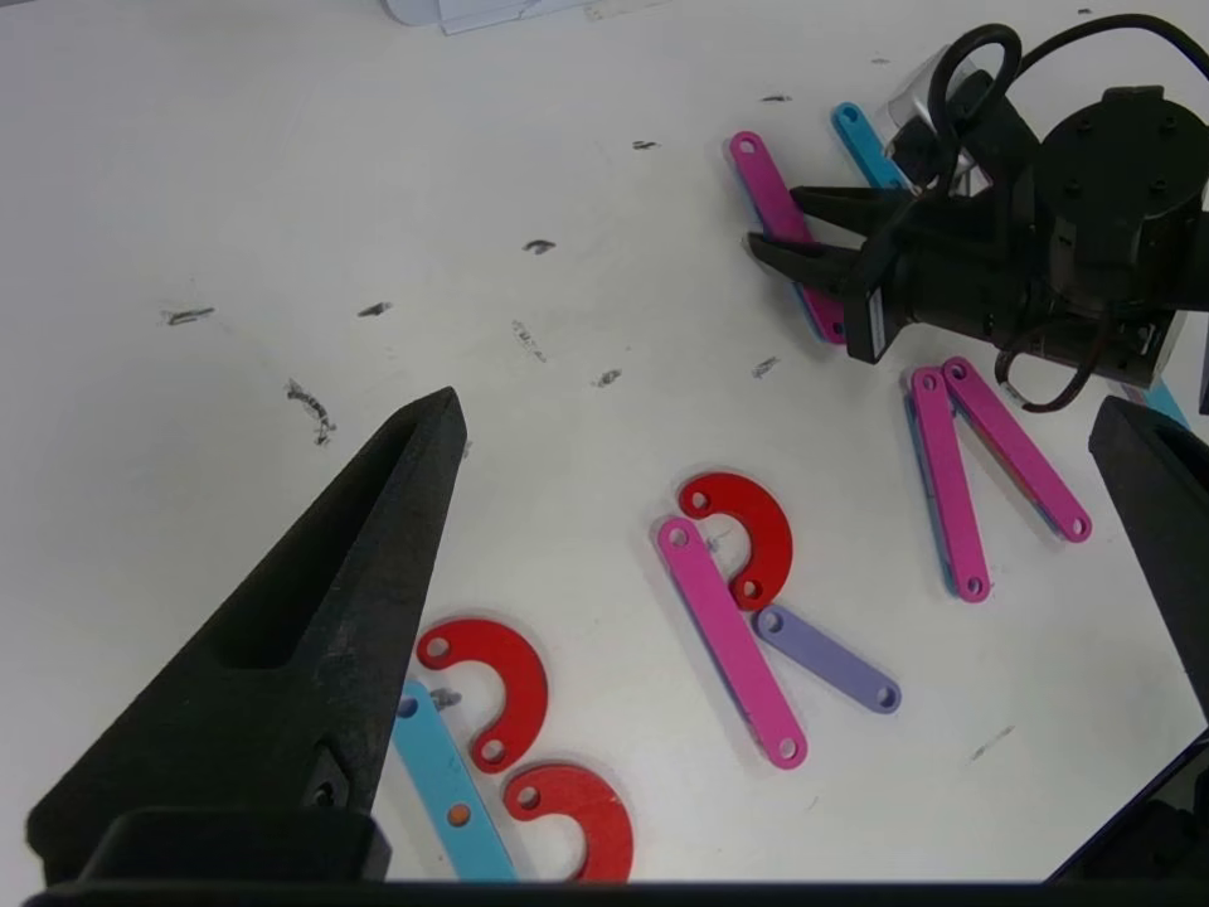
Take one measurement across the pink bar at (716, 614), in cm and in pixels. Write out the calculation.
Physical size ≈ 13.1 cm
Endpoints: (668, 520), (794, 766)
Apparent size = √((794 − 668)² + (766 − 520)²) = 276 px
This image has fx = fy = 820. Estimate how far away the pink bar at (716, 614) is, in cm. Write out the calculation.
Distance from the camera = focal length × physical size ÷ apparent size = 820 × 13.1 ÷ 276 = 38.9 cm
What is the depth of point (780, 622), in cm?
40.3
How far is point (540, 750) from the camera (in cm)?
36.1
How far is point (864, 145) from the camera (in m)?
0.480
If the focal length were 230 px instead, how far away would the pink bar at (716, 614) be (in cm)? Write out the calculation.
Distance from the camera = focal length × physical size ÷ apparent size = 230 × 13.1 ÷ 276 = 10.9 cm
